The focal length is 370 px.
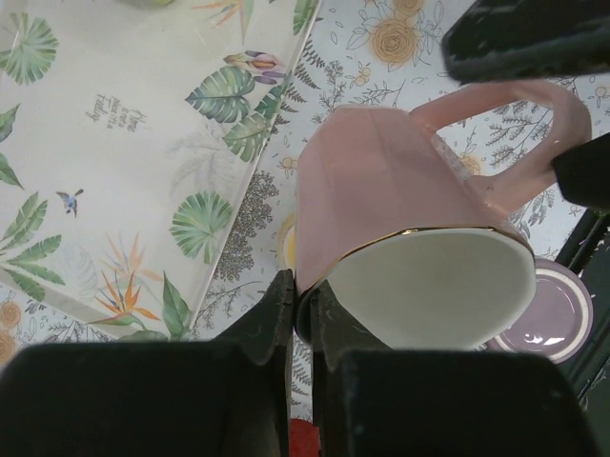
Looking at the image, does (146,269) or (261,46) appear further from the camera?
(146,269)

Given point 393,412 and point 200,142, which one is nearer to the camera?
point 393,412

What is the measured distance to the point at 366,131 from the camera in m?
0.15

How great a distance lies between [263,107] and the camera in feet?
1.19

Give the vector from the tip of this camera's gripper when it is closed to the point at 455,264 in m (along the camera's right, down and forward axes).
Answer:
(0.066, -0.005, 0.010)

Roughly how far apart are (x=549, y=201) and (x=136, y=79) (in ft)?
1.38

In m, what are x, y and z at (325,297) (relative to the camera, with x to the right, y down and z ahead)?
(0.006, 0.020, 0.111)

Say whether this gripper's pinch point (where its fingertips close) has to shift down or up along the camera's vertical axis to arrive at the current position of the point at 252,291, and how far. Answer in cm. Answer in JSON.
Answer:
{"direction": "down", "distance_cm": 4.2}

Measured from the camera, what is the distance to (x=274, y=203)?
14.68 inches

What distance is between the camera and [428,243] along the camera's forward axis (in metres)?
0.17

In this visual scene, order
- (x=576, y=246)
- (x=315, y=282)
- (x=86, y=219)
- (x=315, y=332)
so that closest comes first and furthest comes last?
(x=315, y=332) < (x=315, y=282) < (x=576, y=246) < (x=86, y=219)

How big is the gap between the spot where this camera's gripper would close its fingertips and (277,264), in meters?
0.23

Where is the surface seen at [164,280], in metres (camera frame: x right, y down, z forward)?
(-0.147, 0.050, 0.385)

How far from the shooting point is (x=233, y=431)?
0.137 ft

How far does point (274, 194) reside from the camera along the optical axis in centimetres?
37.2

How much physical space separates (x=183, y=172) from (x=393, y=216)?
311mm

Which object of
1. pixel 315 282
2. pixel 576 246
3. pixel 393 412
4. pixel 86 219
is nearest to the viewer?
pixel 393 412

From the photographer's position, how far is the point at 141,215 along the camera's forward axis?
15.04 inches

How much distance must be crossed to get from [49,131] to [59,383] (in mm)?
451

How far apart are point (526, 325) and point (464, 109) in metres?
0.21

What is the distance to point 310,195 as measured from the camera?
0.458ft

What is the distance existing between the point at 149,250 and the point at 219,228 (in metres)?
0.08

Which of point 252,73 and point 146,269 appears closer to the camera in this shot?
point 252,73

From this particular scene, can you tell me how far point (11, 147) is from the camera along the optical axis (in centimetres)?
39.4

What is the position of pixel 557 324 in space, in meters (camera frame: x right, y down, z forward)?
(0.185, 0.068, 0.271)

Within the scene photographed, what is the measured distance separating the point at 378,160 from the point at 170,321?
0.33m

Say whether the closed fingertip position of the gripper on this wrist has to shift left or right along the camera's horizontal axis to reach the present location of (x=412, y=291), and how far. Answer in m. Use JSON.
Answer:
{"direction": "right", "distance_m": 0.050}
